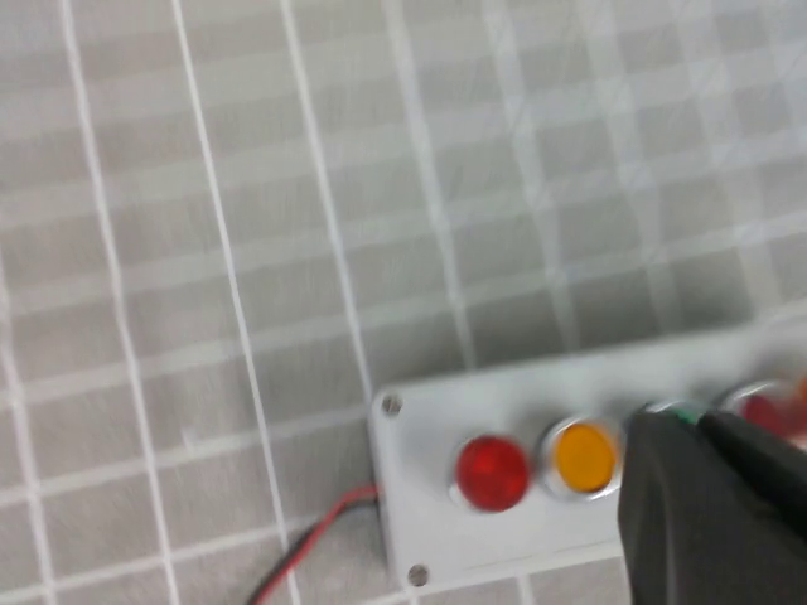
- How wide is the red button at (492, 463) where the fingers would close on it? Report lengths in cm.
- 2.6 centimeters.
